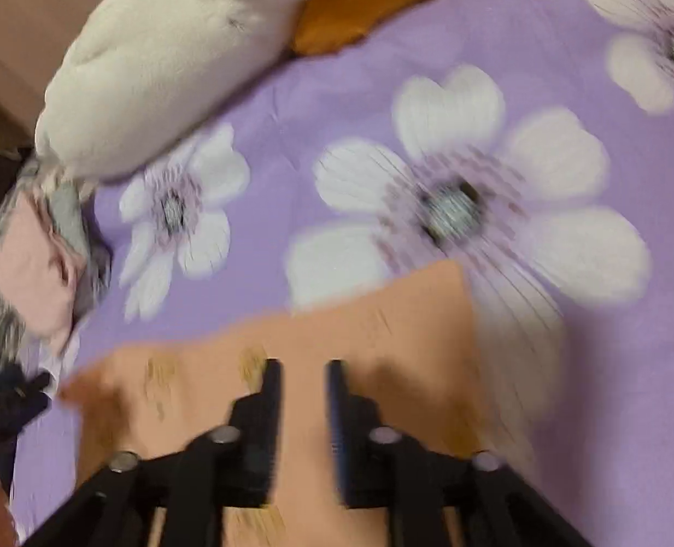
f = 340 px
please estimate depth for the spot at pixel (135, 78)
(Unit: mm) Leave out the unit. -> 227
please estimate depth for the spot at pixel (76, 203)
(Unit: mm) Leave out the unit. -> 381
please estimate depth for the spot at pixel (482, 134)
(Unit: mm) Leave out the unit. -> 212
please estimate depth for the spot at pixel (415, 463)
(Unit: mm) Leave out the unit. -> 68
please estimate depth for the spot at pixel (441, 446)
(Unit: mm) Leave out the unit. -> 135
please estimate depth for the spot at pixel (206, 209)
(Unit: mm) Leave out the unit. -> 326
